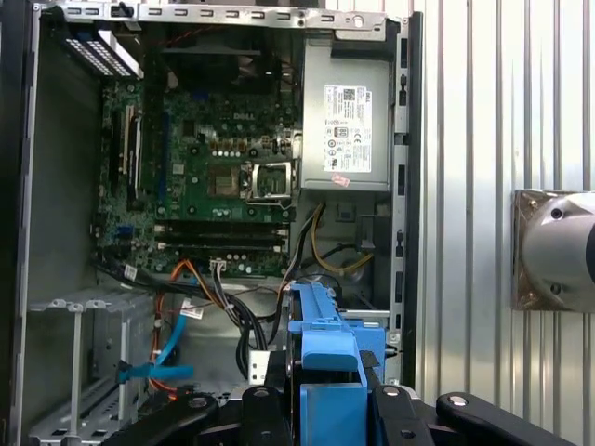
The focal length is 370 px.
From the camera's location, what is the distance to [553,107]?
1.627 feet

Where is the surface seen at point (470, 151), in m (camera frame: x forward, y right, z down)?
(0.493, 0.236, -0.101)

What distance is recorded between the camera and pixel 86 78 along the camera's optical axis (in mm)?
433

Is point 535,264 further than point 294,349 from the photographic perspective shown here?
Yes

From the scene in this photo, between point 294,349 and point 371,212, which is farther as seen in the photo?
point 371,212

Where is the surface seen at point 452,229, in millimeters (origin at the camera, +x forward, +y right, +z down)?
(490, 209, 2)

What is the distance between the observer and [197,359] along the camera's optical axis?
474mm

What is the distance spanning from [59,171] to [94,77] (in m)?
0.145

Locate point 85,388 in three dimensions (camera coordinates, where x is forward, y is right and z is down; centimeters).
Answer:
(42.0, -24.1, 18.6)

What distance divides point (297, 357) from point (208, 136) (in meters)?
0.387

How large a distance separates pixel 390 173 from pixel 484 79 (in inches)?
11.30

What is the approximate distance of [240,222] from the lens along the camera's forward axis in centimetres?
45.8

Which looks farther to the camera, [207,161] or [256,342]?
[207,161]

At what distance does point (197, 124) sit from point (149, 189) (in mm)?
108

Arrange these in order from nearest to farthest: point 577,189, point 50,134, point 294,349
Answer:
point 294,349
point 50,134
point 577,189

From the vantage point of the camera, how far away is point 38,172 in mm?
338

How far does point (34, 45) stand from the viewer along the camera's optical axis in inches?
12.37

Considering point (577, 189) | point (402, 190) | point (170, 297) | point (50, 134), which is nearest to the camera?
point (402, 190)

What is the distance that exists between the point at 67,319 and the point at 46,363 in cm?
5.7

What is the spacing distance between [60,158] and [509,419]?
1.407 feet

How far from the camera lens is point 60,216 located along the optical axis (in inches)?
15.00

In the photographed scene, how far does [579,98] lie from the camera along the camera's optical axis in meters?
0.496

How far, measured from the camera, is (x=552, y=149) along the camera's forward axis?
49.4 cm
